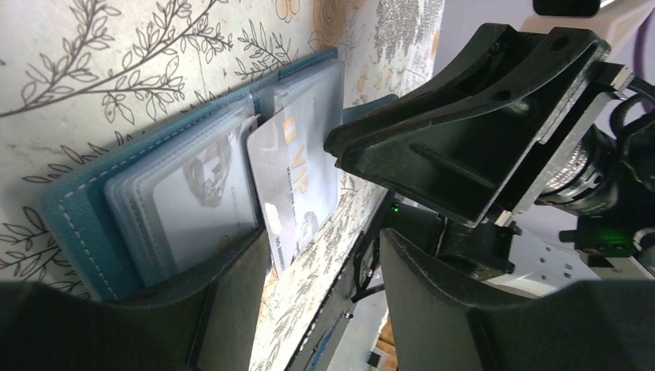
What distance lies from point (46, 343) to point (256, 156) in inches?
3.66

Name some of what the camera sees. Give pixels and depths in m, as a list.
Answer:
- grey emblem (205, 201): 0.106 m

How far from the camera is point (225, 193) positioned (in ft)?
0.38

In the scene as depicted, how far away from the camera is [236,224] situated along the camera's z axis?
12.6 cm

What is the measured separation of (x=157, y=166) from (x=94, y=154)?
0.050 ft

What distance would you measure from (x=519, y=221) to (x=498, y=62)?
1.991 feet

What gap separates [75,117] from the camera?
77 mm

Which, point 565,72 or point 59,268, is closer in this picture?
point 59,268

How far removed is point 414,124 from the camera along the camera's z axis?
15.4 cm

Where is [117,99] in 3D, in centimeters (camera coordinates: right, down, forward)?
(-5.5, -2.3, 8.5)

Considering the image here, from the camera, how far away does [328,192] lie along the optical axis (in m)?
0.20

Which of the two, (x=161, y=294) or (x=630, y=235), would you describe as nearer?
(x=161, y=294)

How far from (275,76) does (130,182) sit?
0.08 metres

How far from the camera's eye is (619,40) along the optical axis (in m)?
0.16

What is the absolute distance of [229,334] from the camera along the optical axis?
0.09m

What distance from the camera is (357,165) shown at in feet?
0.51

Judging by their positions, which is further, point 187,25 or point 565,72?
point 565,72

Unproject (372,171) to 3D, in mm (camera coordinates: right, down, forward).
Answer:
(21, -8, 160)
